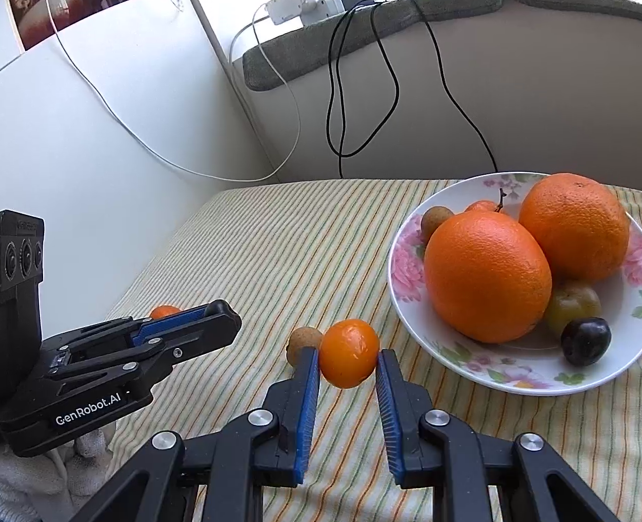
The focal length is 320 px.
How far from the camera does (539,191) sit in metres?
0.145

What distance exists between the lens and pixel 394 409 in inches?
3.21

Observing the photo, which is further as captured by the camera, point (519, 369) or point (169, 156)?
point (169, 156)

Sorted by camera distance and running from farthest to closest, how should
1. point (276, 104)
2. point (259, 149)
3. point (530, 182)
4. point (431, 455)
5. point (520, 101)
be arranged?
1. point (259, 149)
2. point (276, 104)
3. point (520, 101)
4. point (530, 182)
5. point (431, 455)

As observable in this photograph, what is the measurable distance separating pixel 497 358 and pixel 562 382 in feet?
0.120

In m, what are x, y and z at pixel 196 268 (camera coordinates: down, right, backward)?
(0.007, -0.146, -0.348)

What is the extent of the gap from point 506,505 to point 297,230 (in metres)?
0.289

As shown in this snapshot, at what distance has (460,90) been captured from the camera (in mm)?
338

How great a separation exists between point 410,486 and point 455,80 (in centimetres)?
42.3

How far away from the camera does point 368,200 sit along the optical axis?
0.311 m

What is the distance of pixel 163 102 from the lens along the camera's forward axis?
40.9 centimetres

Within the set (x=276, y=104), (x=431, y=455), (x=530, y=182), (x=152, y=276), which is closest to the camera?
(x=431, y=455)

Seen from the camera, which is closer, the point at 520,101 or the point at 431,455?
the point at 431,455

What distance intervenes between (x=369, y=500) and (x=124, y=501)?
4.56 inches

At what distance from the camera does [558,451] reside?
9.7cm

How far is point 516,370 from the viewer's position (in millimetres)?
118

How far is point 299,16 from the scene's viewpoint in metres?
0.417

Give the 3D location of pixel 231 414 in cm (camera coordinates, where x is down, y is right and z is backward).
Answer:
(10.1, -6.2, -18.7)

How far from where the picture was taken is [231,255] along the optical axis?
33.6 centimetres

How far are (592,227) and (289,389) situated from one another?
0.514 ft

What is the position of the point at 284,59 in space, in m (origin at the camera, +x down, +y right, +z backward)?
(-0.318, -0.063, -0.422)

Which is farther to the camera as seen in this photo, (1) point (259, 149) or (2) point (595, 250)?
(1) point (259, 149)

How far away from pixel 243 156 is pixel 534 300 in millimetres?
548
